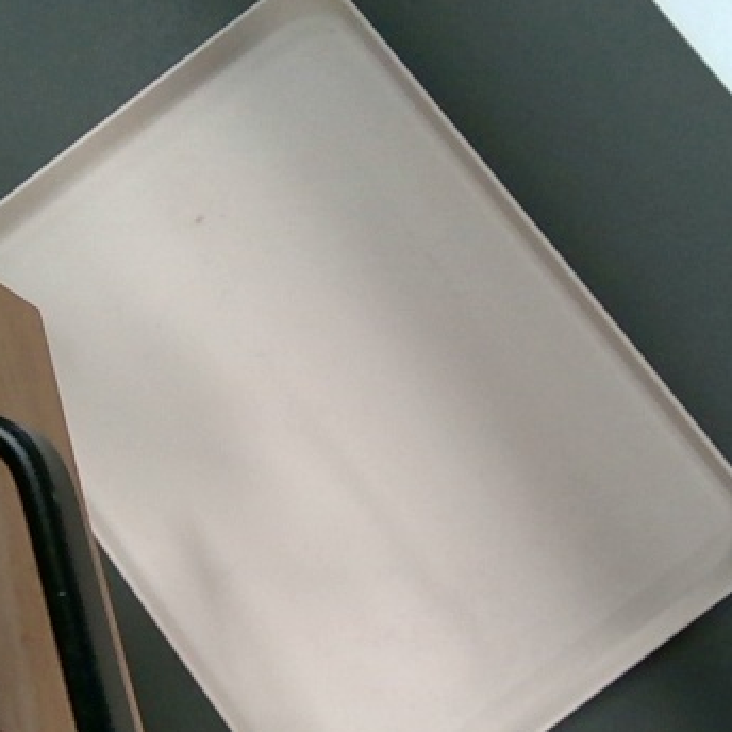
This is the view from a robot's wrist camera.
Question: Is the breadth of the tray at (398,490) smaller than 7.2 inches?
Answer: No.

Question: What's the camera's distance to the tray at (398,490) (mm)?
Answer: Looks like 422 millimeters.

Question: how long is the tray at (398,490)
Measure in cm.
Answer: About 39.6 centimeters, I think.

